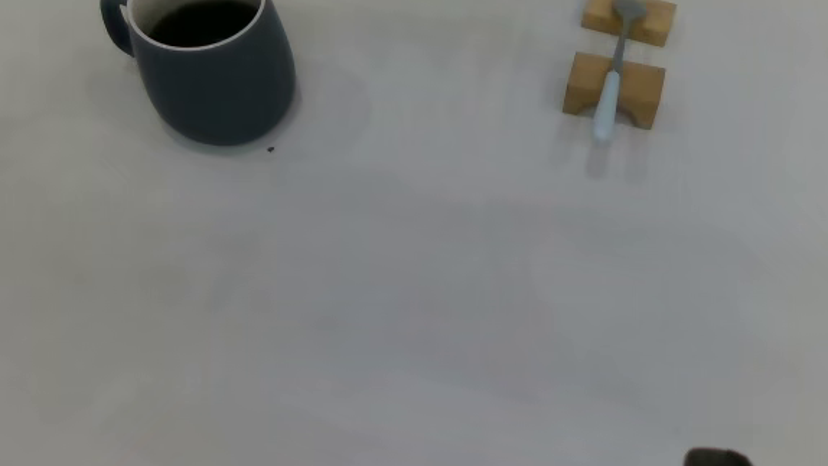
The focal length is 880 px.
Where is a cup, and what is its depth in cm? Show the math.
Pixel: (218, 77)
Edges: (143, 80), (279, 19)
Span in pixels = sqrt((279 - 143)^2 + (80 - 19)^2) = 149 px
Real span: about 8.7 cm
Depth = focal length * real span / span in pixels = 880 * 8.7 / 149 = 51.4 cm
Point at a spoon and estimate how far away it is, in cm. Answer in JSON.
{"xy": [610, 87], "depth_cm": 54.9}
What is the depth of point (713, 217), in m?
0.546
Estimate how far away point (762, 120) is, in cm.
58.2
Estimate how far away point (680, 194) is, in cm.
55.3
